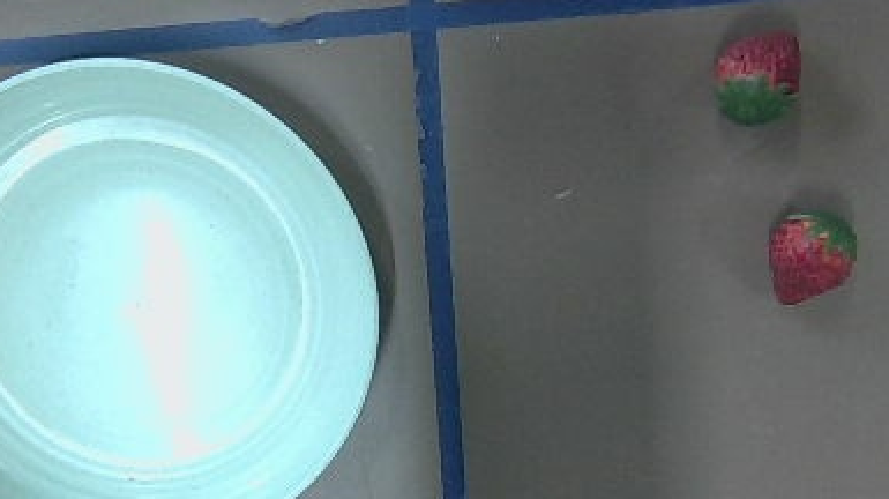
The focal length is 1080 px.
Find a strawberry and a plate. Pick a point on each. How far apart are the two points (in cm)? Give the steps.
Strawberry: at (756, 65), depth: about 39.1 cm
Plate: at (123, 294), depth: about 43.6 cm
Offset across the image: about 25.3 cm
Depth offset = 43.6 - 39.1 = 4.5 cm
Total distance = sqrt(offset across the image^2 + depth offset^2) = sqrt(25.3^2 + 4.5^2) = 25.7 cm
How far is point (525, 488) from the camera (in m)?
0.461
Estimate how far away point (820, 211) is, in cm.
42.9
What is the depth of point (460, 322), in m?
0.444
